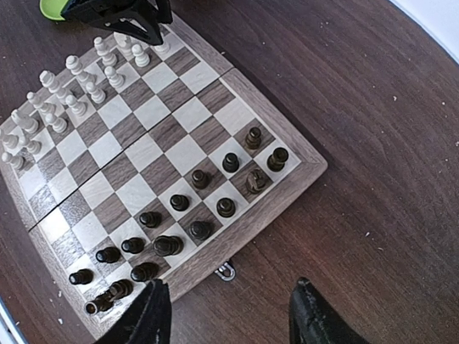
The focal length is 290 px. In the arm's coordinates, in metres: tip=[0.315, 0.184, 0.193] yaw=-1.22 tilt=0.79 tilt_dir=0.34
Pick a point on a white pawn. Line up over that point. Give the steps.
White pawn: at (142, 59)
Spot straight below the gripper: (228, 264)
Offset right in the picture ≈ -0.092 m
Offset up in the picture ≈ 0.212 m
Picture right, in the arm's axes = (cos(yaw), sin(yaw)) = (cos(-1.22), sin(-1.22)) = (0.344, -0.939)
Picture up, in the arm's axes = (-sin(yaw), cos(yaw)) = (0.939, 0.344)
Move = offset right · picture right + offset up · picture up = -0.092 · (0.344, -0.939) + 0.212 · (0.939, 0.344) = (0.167, 0.159) m
New position = tip + move = (0.315, 0.184) + (0.167, 0.159) = (0.482, 0.343) m
Length of the move = √(0.167² + 0.159²) = 0.231 m
Lined up already (within 0.02 m)? 0.231 ≥ 0.02, so no
